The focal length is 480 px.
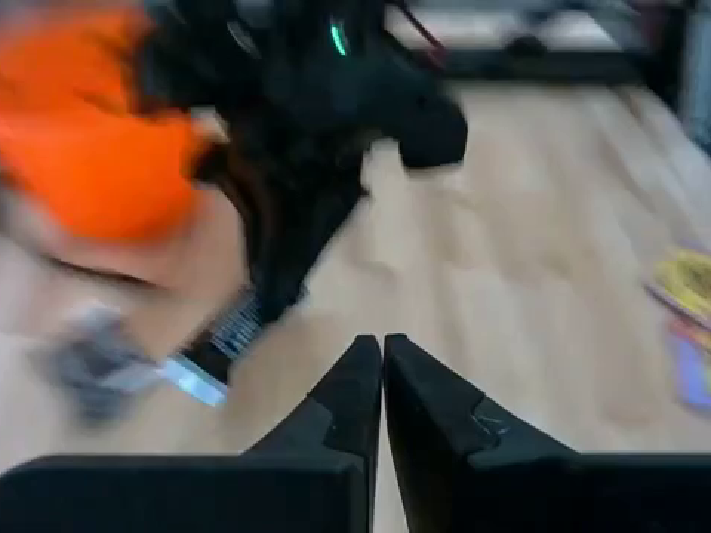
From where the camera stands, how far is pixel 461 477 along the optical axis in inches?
2.23

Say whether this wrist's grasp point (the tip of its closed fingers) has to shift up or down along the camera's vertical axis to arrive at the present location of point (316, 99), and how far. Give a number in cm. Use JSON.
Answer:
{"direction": "up", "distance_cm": 7.9}

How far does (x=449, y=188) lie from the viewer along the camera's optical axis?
48.0 cm

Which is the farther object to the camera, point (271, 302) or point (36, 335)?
point (36, 335)

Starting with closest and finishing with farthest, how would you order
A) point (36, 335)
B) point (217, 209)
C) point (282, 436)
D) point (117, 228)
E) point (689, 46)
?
point (282, 436) < point (36, 335) < point (117, 228) < point (217, 209) < point (689, 46)

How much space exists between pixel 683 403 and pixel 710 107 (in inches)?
15.15

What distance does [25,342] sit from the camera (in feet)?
1.130

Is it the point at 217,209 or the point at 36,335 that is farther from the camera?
the point at 217,209

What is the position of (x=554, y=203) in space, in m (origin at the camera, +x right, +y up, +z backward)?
(0.194, 0.061, -0.476)

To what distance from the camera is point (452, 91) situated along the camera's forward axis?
568 mm

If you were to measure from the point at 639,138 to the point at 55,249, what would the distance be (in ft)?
2.010

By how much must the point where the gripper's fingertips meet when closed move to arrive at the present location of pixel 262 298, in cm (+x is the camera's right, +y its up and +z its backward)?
(-5.0, 0.5, -11.4)

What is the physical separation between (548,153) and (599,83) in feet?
0.572

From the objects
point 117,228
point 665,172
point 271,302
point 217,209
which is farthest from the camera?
point 665,172

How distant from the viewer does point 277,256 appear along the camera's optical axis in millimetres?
222

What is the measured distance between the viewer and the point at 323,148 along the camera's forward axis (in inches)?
7.66

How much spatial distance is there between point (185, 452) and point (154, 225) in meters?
0.195

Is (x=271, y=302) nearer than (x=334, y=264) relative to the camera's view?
Yes

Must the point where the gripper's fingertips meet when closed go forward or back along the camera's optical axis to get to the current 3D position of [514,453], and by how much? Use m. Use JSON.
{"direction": "back", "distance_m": 0.052}

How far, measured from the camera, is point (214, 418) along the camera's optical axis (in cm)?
32.1

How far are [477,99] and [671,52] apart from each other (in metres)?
0.240

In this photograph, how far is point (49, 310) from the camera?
0.363 m

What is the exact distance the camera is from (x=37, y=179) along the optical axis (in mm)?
335

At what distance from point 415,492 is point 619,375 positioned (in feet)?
1.132

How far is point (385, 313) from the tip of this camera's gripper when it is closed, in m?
0.275

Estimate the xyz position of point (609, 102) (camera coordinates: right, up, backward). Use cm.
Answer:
(30.9, 19.9, -59.4)

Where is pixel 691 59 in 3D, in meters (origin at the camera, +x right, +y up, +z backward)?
(0.388, 0.239, -0.567)
